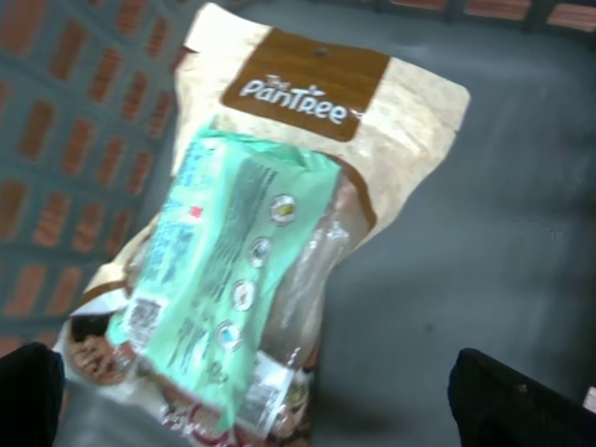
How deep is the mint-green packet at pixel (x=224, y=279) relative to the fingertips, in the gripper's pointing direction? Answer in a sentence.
Along the tool axis, the mint-green packet at pixel (x=224, y=279) sits beyond the tool tip by 7.4cm.

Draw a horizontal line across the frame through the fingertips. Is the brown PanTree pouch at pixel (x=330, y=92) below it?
No.

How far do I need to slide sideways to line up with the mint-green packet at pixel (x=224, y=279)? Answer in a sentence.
The off-center distance of the mint-green packet at pixel (x=224, y=279) from the gripper centerline is 1.1cm left.

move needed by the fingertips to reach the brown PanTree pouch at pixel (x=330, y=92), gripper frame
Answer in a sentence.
To bring the fingertips to the brown PanTree pouch at pixel (x=330, y=92), the gripper must move 3.9cm right, 4.3cm up and 13.4cm forward.

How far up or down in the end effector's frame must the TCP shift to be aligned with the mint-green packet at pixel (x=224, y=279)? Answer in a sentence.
The up/down move of the end effector in its own frame that lines it up with the mint-green packet at pixel (x=224, y=279) is 2.5cm down.

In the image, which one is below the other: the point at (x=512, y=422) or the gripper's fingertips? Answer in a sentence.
The point at (x=512, y=422) appears below the gripper's fingertips in the image.

